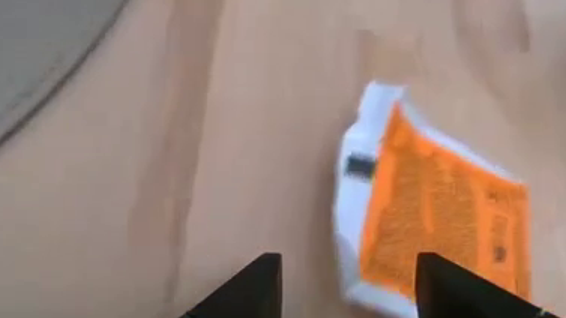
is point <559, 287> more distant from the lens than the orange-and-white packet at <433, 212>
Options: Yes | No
Yes
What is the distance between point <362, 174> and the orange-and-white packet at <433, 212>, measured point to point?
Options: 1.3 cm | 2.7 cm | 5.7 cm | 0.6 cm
2.7 cm
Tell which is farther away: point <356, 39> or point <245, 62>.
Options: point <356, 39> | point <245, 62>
point <356, 39>
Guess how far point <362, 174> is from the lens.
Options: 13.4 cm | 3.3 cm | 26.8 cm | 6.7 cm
13.4 cm
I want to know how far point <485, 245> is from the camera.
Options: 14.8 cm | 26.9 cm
14.8 cm
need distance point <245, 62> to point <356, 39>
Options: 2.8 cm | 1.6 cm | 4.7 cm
4.7 cm
